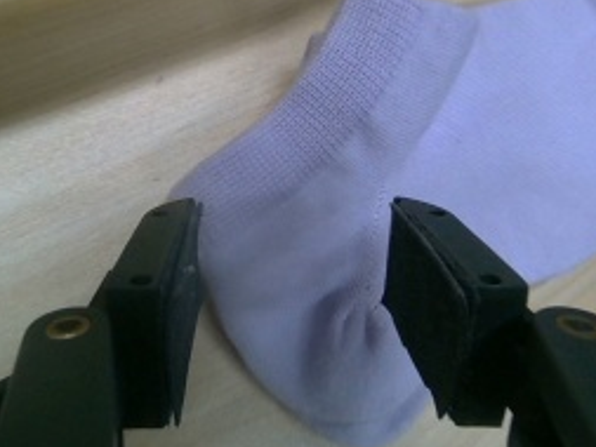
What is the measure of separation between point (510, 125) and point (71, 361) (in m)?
0.138

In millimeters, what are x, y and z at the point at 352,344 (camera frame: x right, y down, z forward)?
(12, 28, 122)

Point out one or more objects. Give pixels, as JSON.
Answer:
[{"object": "lavender knitted ankle sock", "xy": [406, 187]}]

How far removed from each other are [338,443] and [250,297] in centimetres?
5.1

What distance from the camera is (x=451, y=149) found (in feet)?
0.466

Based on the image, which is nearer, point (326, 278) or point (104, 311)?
point (104, 311)

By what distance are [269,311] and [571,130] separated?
120 millimetres

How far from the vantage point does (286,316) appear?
11.1 centimetres

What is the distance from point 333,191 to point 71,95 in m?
0.063

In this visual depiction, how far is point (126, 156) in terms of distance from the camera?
0.115 meters

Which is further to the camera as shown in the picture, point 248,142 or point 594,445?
point 248,142

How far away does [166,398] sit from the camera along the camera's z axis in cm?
7.1

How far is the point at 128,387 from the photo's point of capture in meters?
0.070

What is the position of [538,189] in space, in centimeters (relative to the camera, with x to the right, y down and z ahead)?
(6.9, -1.0, 15.6)

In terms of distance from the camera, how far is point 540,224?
0.153 m

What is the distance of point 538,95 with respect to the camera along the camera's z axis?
0.164 m

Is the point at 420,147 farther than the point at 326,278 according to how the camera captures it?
Yes

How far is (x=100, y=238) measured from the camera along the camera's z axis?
0.110 meters
